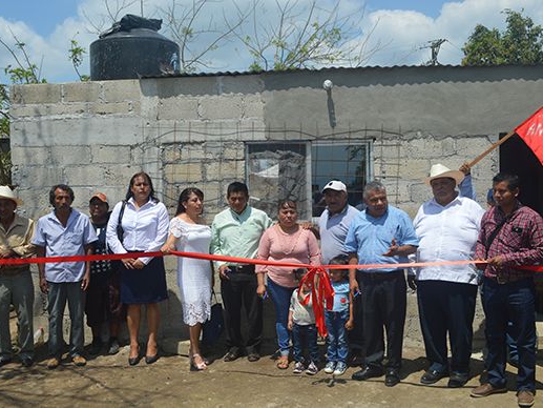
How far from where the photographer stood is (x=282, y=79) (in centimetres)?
585

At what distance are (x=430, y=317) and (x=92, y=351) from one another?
3.40 metres

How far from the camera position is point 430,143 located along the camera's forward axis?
5.74 metres

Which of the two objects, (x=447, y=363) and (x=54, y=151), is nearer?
(x=447, y=363)

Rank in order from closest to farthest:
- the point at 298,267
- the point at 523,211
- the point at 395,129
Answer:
the point at 523,211, the point at 298,267, the point at 395,129

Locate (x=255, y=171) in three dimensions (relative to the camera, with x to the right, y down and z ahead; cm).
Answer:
(-17, -35, 596)

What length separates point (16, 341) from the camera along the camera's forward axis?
6035mm

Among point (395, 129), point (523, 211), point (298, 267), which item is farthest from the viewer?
point (395, 129)

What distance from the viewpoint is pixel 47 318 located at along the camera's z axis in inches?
239

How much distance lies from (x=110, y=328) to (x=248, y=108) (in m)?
2.74

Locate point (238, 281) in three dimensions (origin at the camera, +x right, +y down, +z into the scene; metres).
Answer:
(-0.31, 0.74, 5.23)

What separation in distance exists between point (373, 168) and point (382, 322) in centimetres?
175

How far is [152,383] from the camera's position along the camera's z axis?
480 centimetres

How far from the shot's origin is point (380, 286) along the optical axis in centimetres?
464

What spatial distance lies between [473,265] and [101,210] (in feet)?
11.9

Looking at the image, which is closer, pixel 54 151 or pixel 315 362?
pixel 315 362

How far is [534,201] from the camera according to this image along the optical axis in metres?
8.17

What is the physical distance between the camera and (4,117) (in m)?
8.98

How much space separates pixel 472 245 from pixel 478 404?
1.23 m

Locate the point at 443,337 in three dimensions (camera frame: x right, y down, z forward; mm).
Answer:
(1472, 1135, 4660)

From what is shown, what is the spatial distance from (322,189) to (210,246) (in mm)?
1261

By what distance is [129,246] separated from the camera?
518 cm
